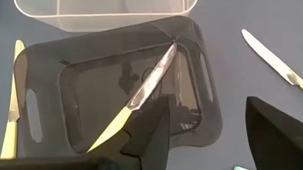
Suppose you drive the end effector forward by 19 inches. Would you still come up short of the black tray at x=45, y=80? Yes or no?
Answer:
No
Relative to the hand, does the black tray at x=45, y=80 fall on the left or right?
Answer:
Left
